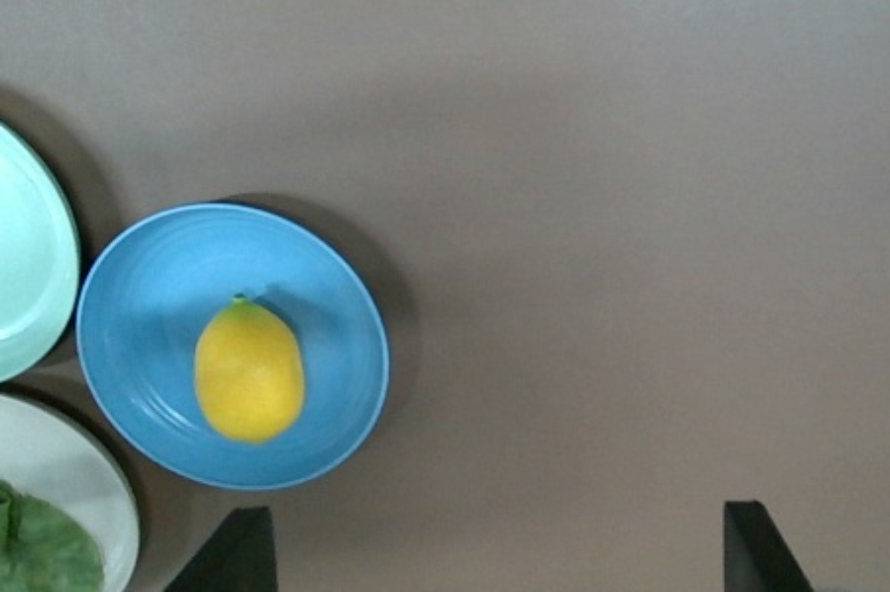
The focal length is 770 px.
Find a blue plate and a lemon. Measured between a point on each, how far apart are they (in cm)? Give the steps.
Blue plate: at (180, 263), depth ≈ 47.9 cm
Lemon: at (251, 379), depth ≈ 44.4 cm
Difference across the image ≈ 8.9 cm
Depth difference = 47.9 − 44.4 = 3.5 cm
Total distance = √(difference across the image² + depth difference²) = √(8.9² + 3.5²) = 9.6 cm
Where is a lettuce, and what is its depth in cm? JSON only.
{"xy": [30, 567], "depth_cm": 54.2}
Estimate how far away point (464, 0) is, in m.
0.442
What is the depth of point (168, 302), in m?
0.489
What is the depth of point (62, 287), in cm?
47.8
